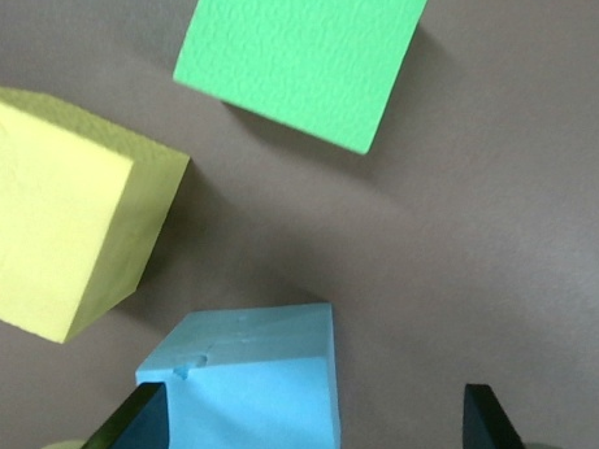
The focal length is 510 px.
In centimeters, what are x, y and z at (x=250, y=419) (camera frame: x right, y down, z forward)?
(-1.5, 6.1, 15.9)

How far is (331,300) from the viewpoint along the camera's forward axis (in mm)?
215

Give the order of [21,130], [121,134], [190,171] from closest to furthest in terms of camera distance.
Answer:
1. [21,130]
2. [121,134]
3. [190,171]

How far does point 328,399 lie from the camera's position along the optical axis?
15.7 centimetres

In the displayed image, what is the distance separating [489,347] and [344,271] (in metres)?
0.07

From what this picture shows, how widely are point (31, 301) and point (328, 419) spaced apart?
0.10 meters

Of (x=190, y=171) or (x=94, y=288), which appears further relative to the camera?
(x=190, y=171)

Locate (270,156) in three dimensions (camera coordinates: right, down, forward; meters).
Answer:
(-0.011, -0.028, 0.208)

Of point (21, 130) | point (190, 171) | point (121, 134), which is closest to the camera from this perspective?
point (21, 130)

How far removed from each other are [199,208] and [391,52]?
0.11m

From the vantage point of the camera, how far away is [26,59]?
20.7 centimetres

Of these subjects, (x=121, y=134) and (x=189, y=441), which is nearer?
(x=189, y=441)

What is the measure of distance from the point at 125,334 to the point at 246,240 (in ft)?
0.22

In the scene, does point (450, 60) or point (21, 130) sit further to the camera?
point (450, 60)

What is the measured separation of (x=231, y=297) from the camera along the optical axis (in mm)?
217

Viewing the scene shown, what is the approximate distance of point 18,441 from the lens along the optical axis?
0.23m

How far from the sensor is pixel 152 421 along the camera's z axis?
14.5 cm

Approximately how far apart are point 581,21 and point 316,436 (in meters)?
0.19

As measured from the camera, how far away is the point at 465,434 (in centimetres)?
14.5

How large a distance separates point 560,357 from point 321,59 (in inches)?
6.64

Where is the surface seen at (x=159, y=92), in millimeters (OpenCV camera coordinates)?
(-56, -53, 206)

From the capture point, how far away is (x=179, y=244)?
0.706 feet

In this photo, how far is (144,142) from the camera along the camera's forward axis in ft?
0.65
